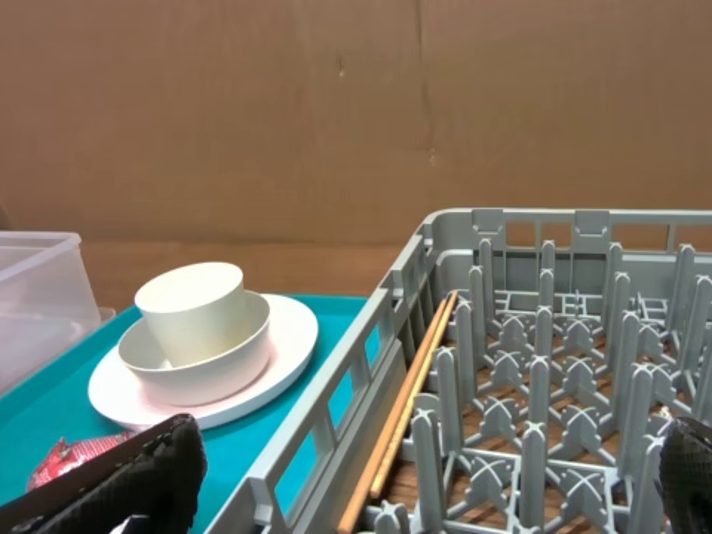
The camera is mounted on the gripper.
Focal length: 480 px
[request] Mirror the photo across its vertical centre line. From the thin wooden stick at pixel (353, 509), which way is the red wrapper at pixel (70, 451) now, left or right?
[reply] Right.
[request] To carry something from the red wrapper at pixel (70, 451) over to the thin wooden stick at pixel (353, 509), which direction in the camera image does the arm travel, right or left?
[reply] Right.
